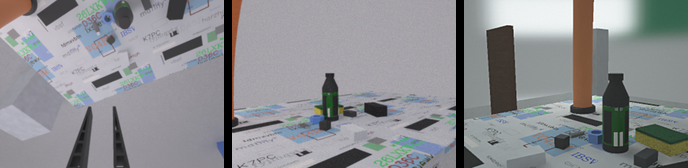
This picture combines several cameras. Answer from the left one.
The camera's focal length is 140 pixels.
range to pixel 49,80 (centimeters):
67.6
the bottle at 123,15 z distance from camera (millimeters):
359
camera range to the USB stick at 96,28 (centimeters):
50.4
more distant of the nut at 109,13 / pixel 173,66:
pixel 173,66
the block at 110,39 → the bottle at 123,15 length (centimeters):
16.2
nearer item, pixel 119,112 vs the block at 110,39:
block at 110,39
